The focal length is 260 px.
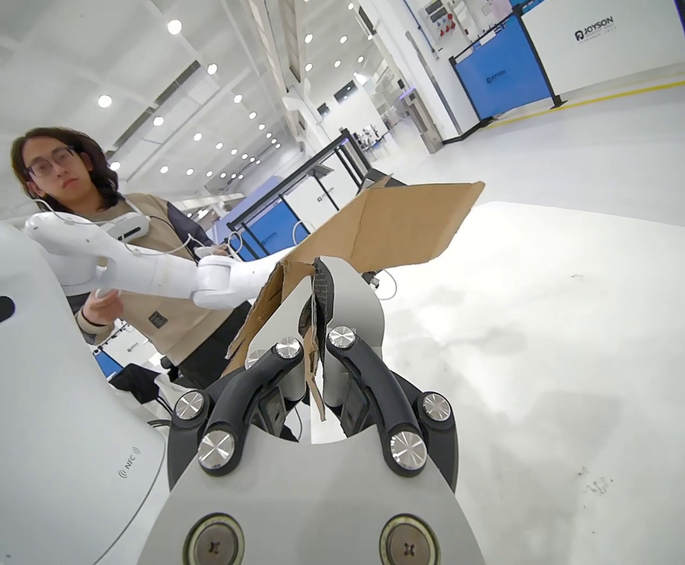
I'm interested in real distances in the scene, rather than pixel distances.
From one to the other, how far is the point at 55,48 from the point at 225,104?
3.214 m

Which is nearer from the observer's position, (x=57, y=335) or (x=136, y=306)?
(x=57, y=335)

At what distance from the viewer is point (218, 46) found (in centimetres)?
395.4

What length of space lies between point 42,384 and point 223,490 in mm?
360

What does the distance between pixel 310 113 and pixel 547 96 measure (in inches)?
170.00

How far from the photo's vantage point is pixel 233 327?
2.914 feet

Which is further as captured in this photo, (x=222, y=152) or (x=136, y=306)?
(x=222, y=152)

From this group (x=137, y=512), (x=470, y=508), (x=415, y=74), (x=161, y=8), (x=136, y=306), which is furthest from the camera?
(x=415, y=74)

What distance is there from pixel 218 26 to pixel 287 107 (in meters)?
2.005

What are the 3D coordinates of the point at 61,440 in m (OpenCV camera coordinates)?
(-0.275, 0.166, 0.258)

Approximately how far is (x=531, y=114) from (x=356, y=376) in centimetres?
439.6

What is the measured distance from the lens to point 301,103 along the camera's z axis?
5443 mm

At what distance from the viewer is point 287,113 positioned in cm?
574.4

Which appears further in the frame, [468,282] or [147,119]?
[147,119]

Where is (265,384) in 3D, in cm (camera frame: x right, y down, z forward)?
(-1.8, 3.1, 7.7)

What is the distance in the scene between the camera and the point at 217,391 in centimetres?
8.1

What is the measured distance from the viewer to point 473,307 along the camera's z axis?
1.379ft

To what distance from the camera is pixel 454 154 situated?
356.6cm

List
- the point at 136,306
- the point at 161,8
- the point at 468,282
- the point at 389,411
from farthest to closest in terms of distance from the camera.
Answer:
the point at 161,8 > the point at 136,306 > the point at 468,282 > the point at 389,411

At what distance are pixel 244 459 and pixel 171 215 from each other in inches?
40.11

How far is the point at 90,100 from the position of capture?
3.190m

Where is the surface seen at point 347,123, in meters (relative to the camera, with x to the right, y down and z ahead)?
(0.444, -3.378, 5.434)

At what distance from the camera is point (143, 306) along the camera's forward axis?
76.6 cm
